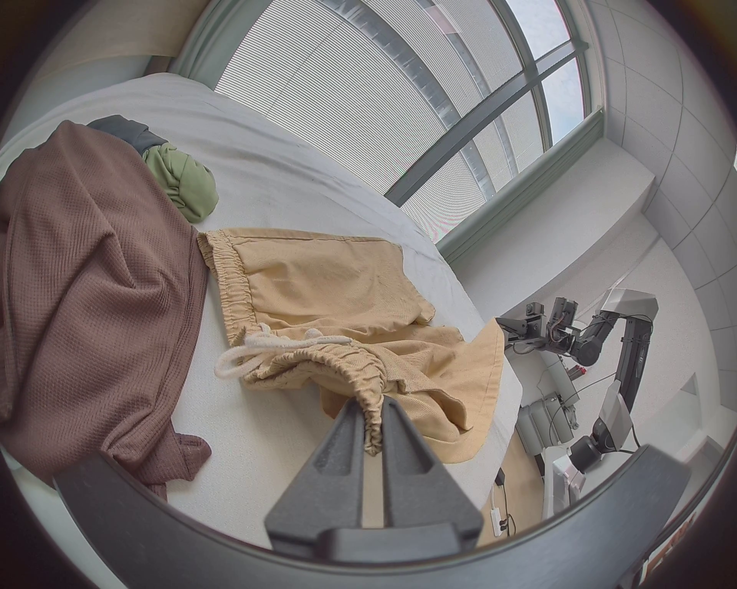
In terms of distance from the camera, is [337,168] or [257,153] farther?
[337,168]

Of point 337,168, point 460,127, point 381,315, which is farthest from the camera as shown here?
point 460,127

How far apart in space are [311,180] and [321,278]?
1.301 feet

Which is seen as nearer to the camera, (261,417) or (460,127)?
(261,417)

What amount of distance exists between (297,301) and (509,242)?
2.165m

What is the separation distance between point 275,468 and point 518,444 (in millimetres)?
2497

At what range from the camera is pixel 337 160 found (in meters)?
1.125

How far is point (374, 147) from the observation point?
3.644 feet

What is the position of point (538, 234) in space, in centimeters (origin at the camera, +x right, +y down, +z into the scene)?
(164.4, -59.3, 149.6)

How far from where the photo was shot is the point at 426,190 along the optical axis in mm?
1410

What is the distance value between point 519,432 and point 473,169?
8.626 ft

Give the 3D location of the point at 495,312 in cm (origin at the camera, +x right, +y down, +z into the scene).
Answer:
(126.4, 16.3, 176.4)

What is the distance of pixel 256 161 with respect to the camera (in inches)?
13.91

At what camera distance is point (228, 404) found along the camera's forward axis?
126mm

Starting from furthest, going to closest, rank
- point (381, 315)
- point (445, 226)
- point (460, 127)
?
point (445, 226) → point (460, 127) → point (381, 315)

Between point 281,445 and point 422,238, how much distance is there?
1.328 m

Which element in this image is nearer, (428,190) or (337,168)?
(337,168)

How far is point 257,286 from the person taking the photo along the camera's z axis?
0.589 feet

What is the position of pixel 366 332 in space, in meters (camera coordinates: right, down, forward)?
(-0.002, 0.042, 0.231)

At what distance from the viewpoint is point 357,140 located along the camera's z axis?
1041mm

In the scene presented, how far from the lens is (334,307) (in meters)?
0.254

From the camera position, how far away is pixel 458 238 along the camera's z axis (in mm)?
1750

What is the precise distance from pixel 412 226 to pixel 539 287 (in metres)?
1.389
